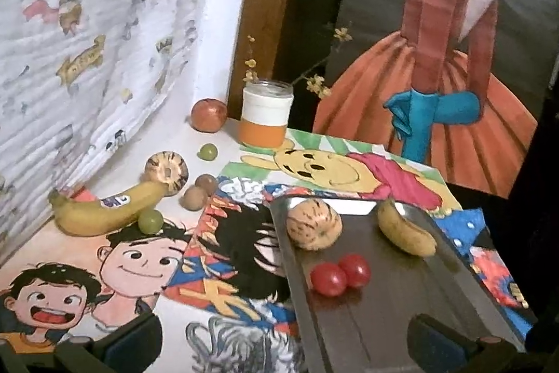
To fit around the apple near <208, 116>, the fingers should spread 6.7cm.
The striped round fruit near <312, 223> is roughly 5.6cm across.
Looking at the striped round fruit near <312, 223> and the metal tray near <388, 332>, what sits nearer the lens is the metal tray.
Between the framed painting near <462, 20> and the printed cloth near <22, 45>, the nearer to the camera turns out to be the printed cloth.
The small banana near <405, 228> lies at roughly 41.5cm from the camera.
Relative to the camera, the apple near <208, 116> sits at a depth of 64.5cm.
